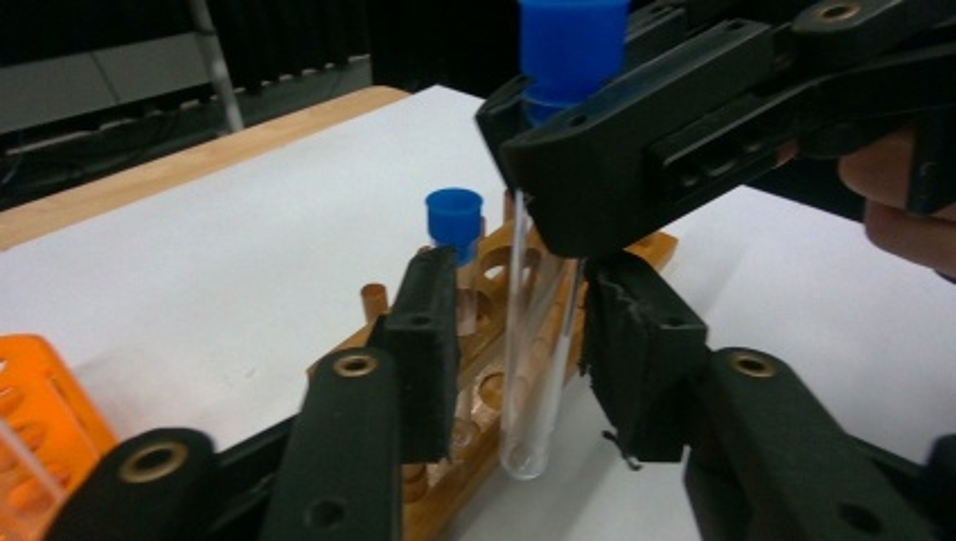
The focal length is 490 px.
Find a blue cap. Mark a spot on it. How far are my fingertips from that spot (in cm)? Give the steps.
Where the fingertips would meet: pixel (519, 303), depth ≈ 11.4 cm
Blue cap: pixel (452, 204), depth ≈ 13.4 cm
Ahead = object depth - fingertip depth = 13.4 - 11.4 = 2.0 cm
Right of the fingertips ≈ -1.7 cm
Down from the fingertips ≈ -2.6 cm
Total distance = √(ahead² + right² + down²) = √(2.0² + (-1.7)² + (-2.6)²) = 3.7 cm
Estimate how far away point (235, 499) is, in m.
0.06
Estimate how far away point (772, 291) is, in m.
0.30
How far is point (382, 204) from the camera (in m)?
0.36
